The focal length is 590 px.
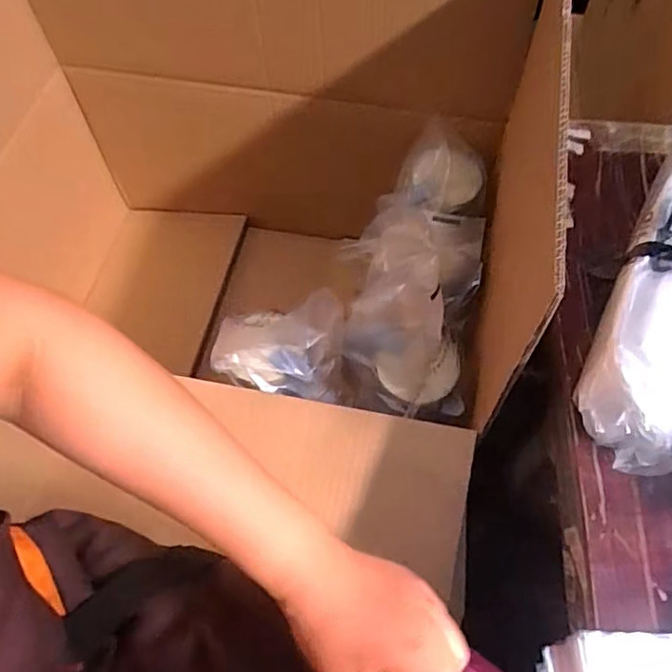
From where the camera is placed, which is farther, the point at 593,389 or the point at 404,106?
the point at 404,106

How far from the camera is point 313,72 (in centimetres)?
82.3

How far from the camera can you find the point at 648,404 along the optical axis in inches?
14.48

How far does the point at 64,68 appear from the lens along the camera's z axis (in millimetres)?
948

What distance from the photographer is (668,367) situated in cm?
36.7

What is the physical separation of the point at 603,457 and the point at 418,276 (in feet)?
0.81

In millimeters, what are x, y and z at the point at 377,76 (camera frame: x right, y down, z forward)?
(55, -334, 796)

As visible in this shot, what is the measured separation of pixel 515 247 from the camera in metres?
0.87

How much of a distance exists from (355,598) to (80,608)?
196mm

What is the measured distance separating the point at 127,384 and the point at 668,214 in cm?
39.7

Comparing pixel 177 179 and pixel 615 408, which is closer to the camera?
pixel 615 408

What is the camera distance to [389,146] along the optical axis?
0.90 metres

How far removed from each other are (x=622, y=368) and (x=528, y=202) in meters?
0.50

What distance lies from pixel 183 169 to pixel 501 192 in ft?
1.79

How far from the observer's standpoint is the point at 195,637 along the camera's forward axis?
38.6 cm

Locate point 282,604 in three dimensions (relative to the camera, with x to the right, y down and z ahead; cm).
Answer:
(-3.0, 15.0, 31.5)

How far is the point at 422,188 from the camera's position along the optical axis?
0.74 metres

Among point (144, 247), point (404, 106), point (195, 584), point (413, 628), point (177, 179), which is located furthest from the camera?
point (144, 247)

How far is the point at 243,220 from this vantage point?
3.546 ft

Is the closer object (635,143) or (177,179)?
(635,143)

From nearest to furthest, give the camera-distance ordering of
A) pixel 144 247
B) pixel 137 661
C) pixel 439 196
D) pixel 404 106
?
pixel 137 661, pixel 439 196, pixel 404 106, pixel 144 247

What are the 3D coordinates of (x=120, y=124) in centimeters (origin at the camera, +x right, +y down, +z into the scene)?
(-35.0, -34.1, 100.5)

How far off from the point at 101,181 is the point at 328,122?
18.75 inches
